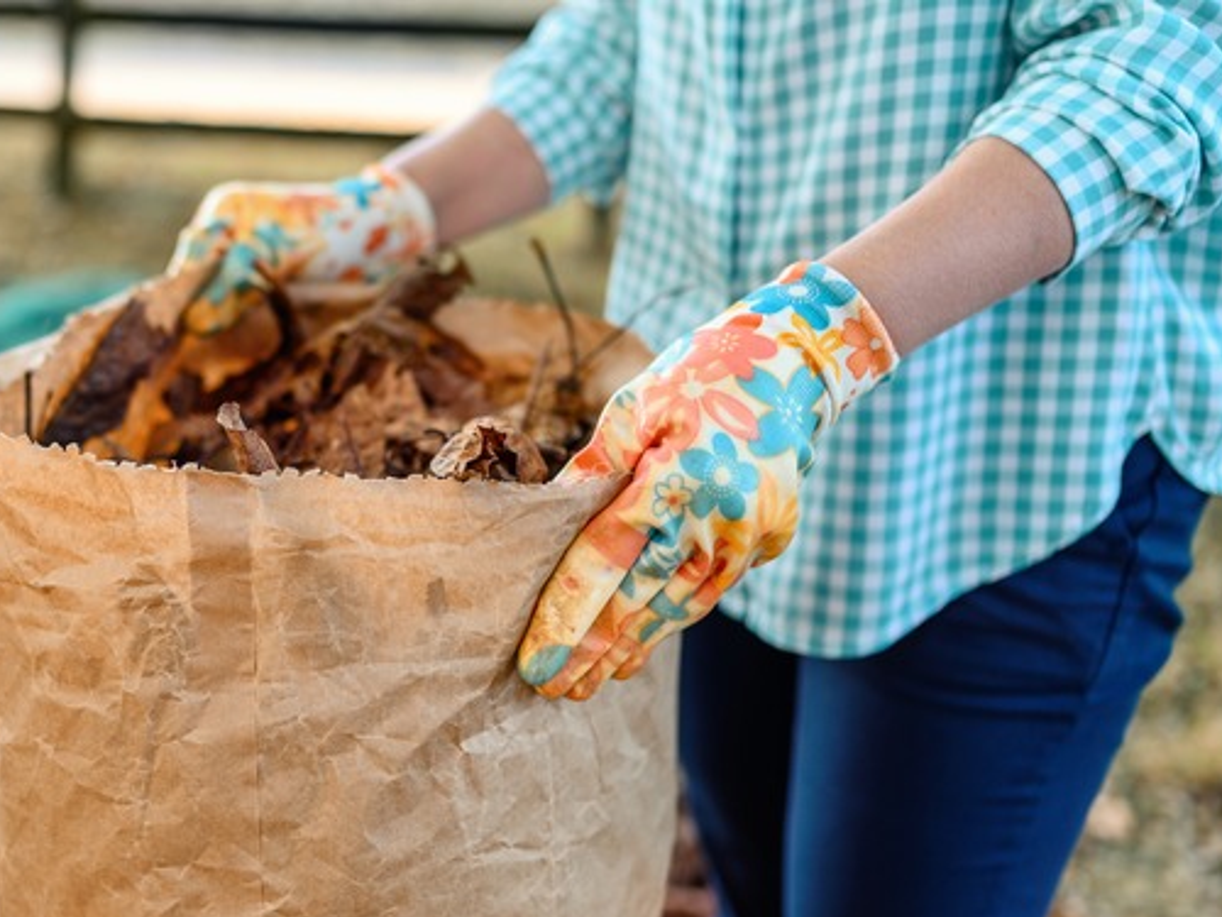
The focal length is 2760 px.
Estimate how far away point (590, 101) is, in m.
1.676
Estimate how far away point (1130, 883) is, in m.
2.459
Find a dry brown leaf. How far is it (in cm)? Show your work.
Pixel: (490, 453)
Endpoints: (438, 451), (543, 458)
Span in the image = sqrt((543 - 438)**2 + (458 - 451)**2) = 105 px
Actual span ~ 5.2 cm
Depth = focal length * actual span / span in the image = 2760 * 5.2 / 105 = 136.7 cm
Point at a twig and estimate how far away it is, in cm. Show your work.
Pixel: (558, 299)
Endpoints: (534, 235), (580, 363)
Span in the image = sqrt((580 - 534)**2 + (363 - 235)**2) = 136 px
Actual span ~ 7.6 cm
Depth = focal length * actual span / span in the image = 2760 * 7.6 / 136 = 154.2 cm
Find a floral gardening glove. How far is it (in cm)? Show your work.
Pixel: (700, 475)
Endpoints: (543, 690), (846, 279)
Span in the image = sqrt((846 - 543)**2 + (690 - 279)**2) = 511 px
Actual span ~ 23.6 cm
Depth = focal length * actual span / span in the image = 2760 * 23.6 / 511 = 127.5 cm
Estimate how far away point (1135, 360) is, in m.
1.473
